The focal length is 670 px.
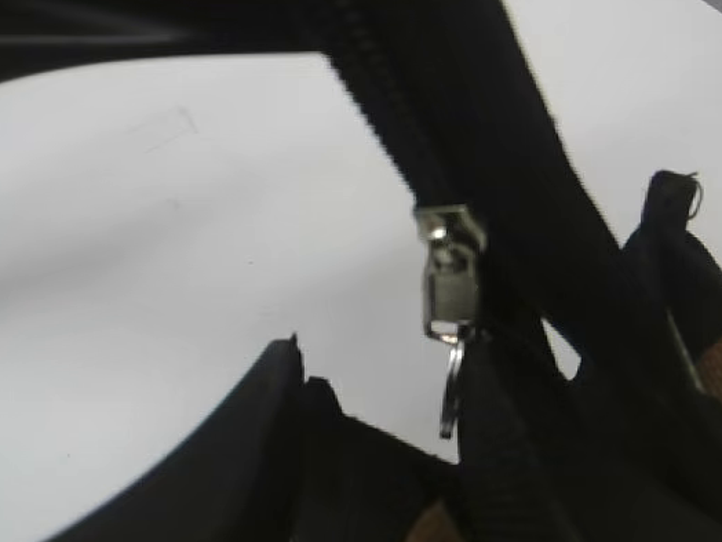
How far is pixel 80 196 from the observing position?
44.7cm

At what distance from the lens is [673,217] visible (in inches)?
5.85

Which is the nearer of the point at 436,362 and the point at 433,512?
the point at 433,512

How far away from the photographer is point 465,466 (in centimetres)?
11.5

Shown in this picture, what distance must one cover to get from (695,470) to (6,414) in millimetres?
351

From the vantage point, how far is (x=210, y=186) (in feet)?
1.418

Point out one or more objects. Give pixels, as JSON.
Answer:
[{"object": "zipper", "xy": [372, 69]}]

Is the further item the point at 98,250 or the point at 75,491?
the point at 98,250

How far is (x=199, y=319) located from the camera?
0.378m

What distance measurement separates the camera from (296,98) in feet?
1.521

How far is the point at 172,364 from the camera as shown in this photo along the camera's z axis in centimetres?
36.5

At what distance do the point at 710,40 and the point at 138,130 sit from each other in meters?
0.388

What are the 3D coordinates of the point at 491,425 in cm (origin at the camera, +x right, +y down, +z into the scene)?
(1.9, 2.2, 9.6)

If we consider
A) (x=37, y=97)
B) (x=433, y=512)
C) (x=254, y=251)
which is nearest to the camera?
(x=433, y=512)

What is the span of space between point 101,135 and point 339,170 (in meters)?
0.178

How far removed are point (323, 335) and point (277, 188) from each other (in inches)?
4.34

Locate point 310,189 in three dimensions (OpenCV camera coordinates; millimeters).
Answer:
(-31, -50, 416)

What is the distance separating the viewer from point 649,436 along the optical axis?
12.5 centimetres
